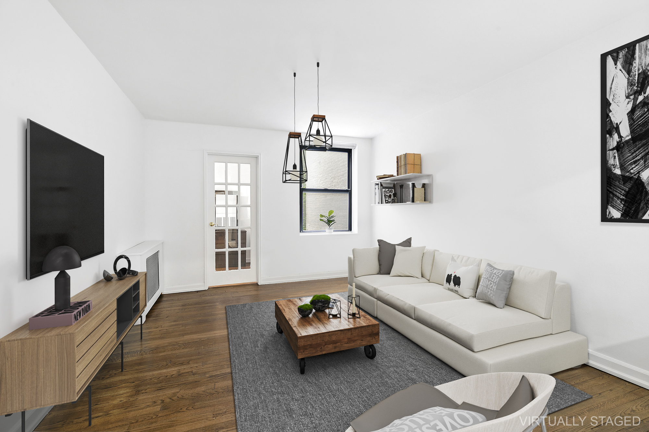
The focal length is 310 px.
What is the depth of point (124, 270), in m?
2.826
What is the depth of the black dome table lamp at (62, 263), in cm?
181.5
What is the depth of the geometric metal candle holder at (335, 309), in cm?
284.0
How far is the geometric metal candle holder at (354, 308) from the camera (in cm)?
276.6
